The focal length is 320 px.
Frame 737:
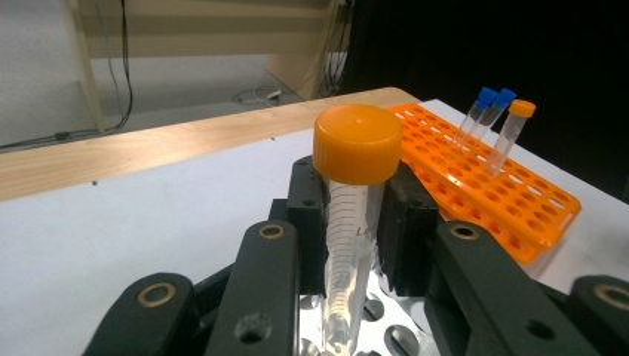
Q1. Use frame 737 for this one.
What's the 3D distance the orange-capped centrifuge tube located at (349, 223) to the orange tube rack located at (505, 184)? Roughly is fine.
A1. about 34 centimetres

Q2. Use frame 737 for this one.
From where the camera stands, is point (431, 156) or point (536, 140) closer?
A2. point (431, 156)

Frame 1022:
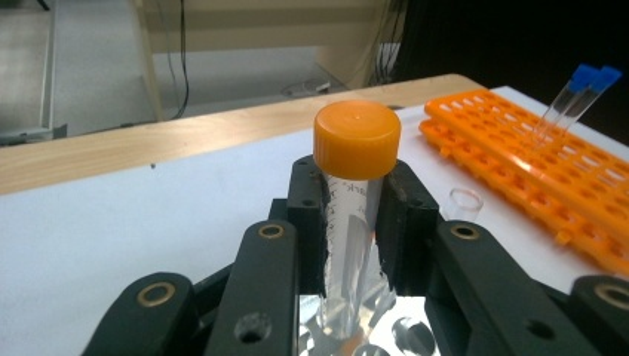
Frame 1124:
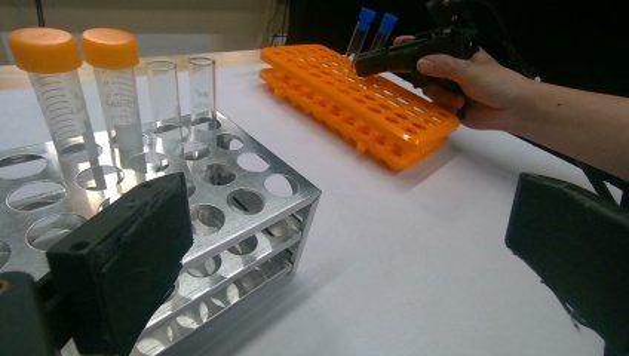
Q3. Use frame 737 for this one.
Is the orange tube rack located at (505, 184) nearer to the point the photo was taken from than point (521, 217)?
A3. nope

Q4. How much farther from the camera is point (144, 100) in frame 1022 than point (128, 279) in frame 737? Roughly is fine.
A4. 143 centimetres

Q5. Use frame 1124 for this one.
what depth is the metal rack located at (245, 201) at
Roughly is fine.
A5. about 17 centimetres

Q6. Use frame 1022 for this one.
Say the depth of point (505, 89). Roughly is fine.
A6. about 56 centimetres

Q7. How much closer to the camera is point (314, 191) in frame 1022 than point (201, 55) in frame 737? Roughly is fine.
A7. 140 centimetres

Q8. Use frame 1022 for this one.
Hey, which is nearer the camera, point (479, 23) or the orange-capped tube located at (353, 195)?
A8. the orange-capped tube located at (353, 195)

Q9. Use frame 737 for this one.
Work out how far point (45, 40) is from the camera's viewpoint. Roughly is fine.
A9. about 204 centimetres

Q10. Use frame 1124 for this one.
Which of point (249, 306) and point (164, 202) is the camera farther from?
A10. point (249, 306)

